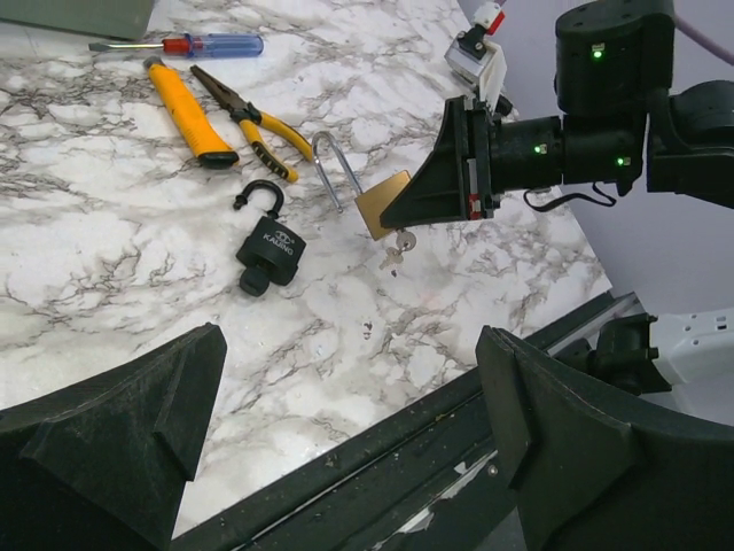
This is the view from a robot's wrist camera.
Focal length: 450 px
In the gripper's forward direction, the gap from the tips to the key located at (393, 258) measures 284 millimeters.
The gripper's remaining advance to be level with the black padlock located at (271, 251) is 209 millimeters.
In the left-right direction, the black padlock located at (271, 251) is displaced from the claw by 86 millimeters left.
